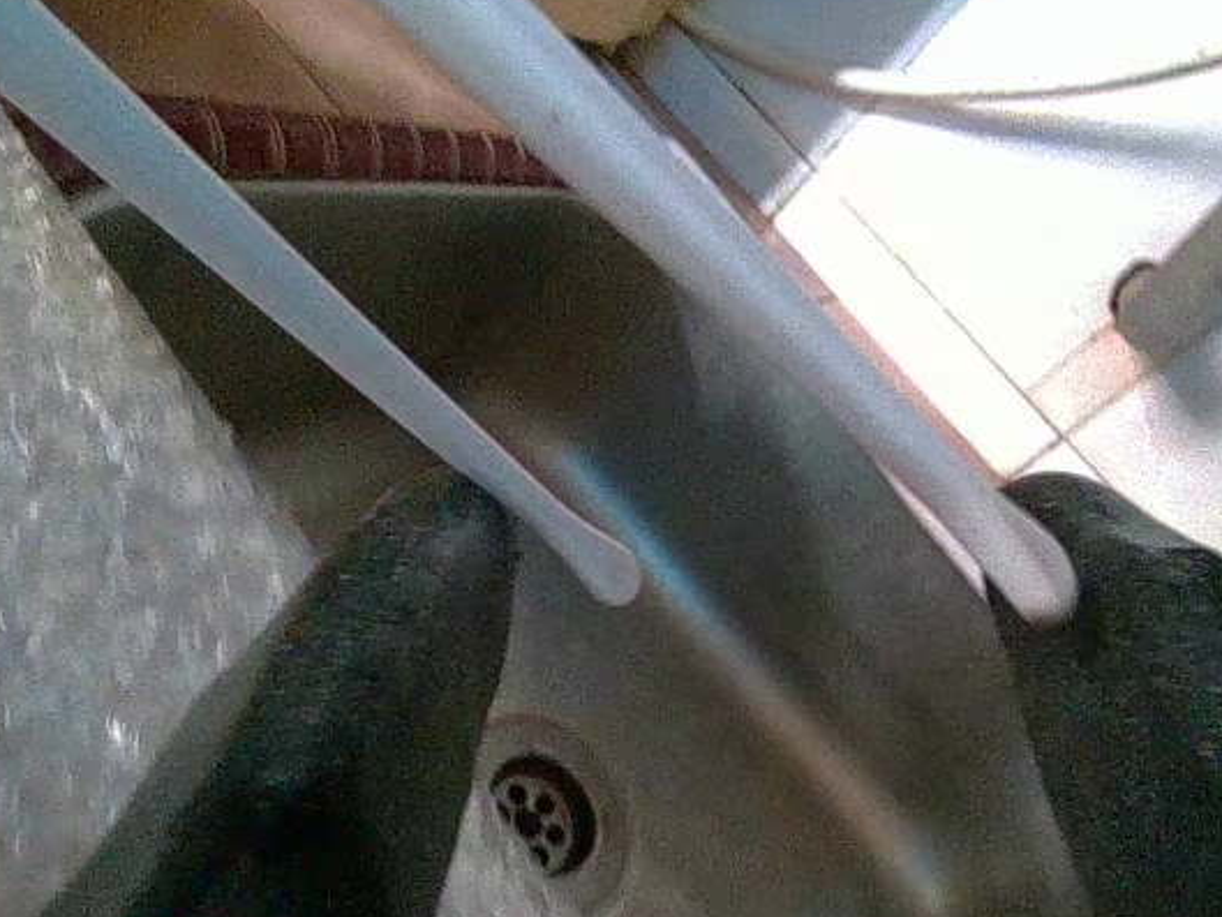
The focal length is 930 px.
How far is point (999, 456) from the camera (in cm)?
48.9
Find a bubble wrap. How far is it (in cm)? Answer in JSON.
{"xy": [114, 557], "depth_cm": 11.7}
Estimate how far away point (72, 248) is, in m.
0.147
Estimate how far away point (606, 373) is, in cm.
46.4
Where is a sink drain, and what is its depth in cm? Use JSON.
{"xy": [541, 800], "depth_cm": 38.1}
